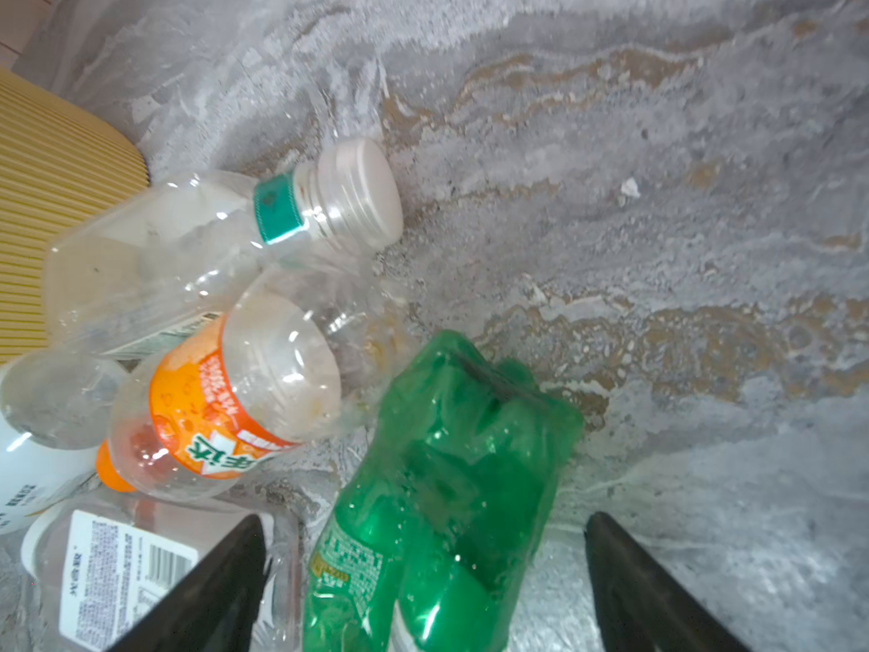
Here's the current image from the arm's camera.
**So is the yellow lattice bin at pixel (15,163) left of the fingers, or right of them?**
left

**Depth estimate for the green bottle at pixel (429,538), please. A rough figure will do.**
4 inches

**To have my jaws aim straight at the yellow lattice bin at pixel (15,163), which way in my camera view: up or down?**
up

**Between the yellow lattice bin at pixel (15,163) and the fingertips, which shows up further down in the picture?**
the fingertips

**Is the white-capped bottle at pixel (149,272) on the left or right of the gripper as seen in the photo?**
left

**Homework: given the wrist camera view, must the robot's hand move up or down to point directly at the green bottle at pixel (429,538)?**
down

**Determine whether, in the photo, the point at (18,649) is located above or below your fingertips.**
below

